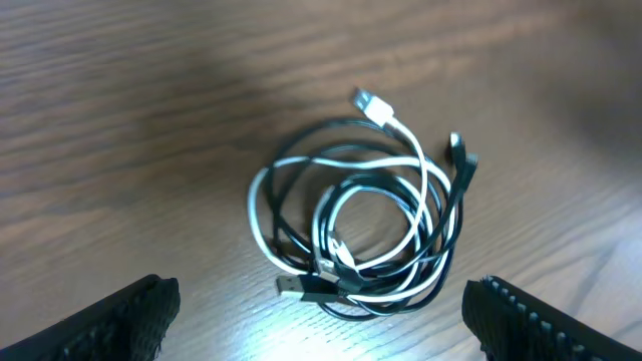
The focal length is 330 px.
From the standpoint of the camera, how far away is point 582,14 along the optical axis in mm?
284

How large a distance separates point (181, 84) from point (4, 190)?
0.370 ft

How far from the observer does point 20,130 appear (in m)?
0.18

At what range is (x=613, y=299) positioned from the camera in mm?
251

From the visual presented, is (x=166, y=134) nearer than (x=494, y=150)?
Yes

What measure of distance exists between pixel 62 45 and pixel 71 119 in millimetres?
47

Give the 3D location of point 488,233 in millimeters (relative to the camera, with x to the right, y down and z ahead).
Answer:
(120, 38, 237)

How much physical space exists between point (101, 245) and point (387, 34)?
0.772 ft

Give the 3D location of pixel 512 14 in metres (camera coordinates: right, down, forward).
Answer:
(0.157, -0.139, 0.268)

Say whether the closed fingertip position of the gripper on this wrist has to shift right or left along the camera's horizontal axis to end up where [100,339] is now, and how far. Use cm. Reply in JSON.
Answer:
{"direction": "left", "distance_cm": 4.7}

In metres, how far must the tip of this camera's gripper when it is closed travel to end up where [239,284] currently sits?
0.12

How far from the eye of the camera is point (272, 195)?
0.675 feet

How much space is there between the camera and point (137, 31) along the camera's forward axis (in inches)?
8.10

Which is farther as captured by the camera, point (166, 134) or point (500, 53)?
point (500, 53)

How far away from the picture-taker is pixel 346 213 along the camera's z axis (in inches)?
8.56

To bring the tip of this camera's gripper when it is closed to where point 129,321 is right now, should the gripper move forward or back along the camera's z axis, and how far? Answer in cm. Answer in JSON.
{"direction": "back", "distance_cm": 1.8}

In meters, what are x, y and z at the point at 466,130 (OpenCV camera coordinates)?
(0.108, -0.038, 0.244)

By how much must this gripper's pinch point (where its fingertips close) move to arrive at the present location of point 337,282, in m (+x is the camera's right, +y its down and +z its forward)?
(0.009, 0.023, 0.088)

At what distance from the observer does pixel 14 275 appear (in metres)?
0.18

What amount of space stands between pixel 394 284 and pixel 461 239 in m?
0.07

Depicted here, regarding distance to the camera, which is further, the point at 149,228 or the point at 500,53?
the point at 500,53

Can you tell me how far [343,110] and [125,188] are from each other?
14.6 cm

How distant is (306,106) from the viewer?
22.2cm

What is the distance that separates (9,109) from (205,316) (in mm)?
164

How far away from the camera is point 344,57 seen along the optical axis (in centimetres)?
23.2
